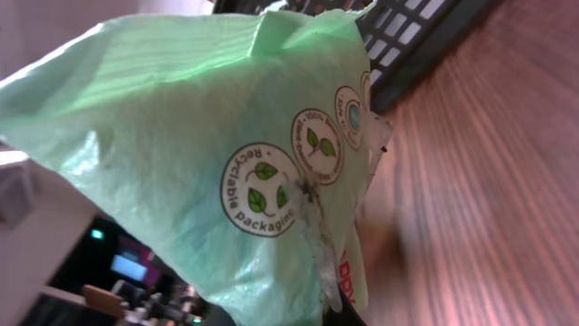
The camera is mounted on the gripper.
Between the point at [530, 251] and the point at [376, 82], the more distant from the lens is the point at [376, 82].
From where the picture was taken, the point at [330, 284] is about 74 mm away.
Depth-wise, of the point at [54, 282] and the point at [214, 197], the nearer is the point at [214, 197].
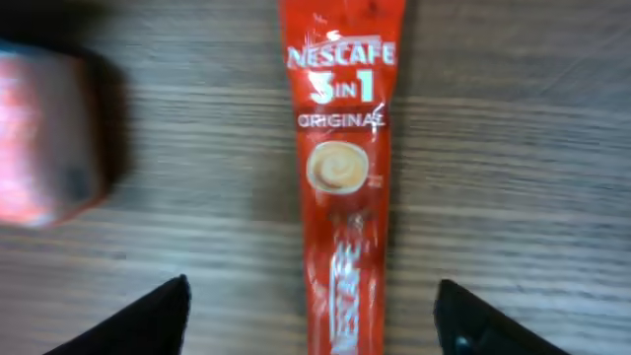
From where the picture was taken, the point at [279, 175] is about 110 mm away.
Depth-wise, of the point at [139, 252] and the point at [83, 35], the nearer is the point at [83, 35].
